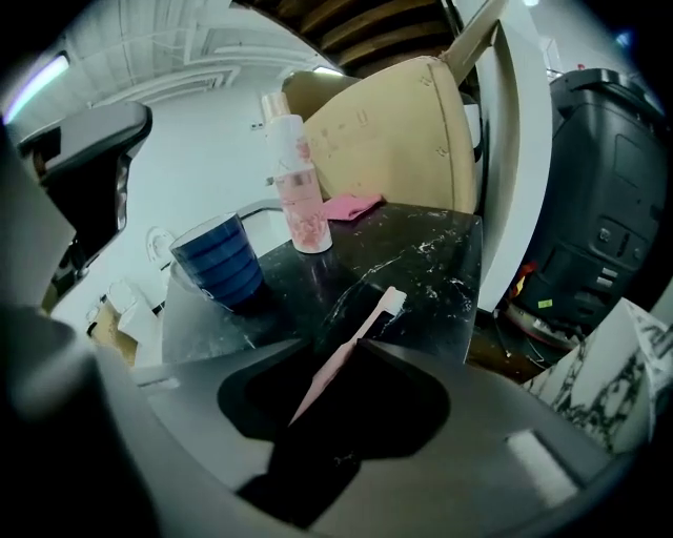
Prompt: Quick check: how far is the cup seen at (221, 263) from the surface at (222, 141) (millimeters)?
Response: ~2574 mm

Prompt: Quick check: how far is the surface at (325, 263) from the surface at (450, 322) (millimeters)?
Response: ~153 mm

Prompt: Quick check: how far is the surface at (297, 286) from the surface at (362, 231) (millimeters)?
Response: ~146 mm

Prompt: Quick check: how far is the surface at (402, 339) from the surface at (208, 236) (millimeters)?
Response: ~181 mm

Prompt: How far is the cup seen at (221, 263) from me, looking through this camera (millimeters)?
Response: ~128 mm

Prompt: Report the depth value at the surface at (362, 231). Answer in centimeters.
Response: ~26.3 cm

